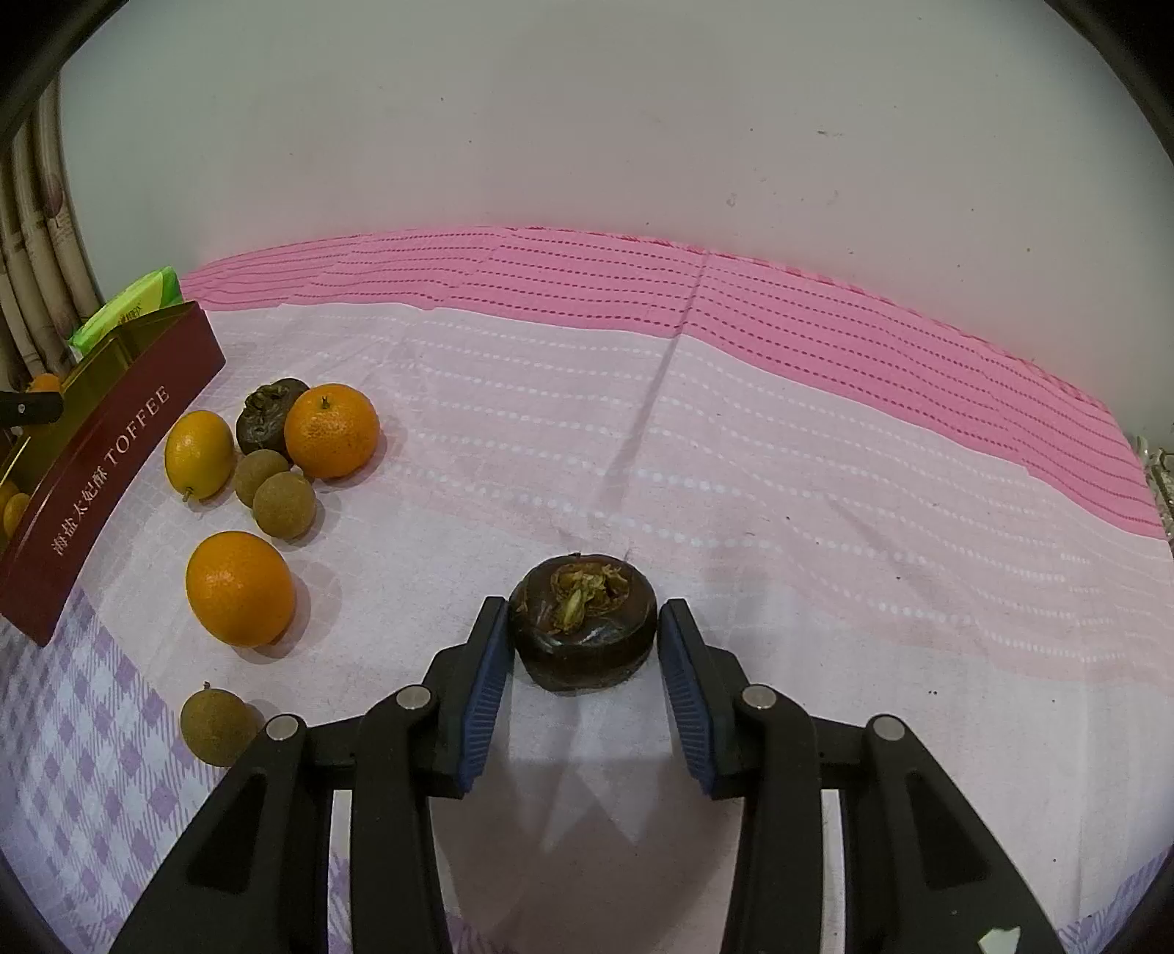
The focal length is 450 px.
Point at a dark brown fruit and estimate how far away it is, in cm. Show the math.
Position in the image: (580, 614)
Opposite edges: (509, 622), (656, 622)
Size in pixels = 656 - 509 = 147 px
Real size: about 3.6 cm
Distance = focal length * real size / size in pixels = 450 * 3.6 / 147 = 11.0 cm
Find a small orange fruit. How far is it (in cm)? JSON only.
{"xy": [238, 581], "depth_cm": 10.0}
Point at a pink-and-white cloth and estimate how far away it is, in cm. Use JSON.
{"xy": [907, 521], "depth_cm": 15.1}
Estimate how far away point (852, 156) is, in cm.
20.9
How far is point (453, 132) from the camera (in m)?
0.274
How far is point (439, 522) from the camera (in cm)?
14.9
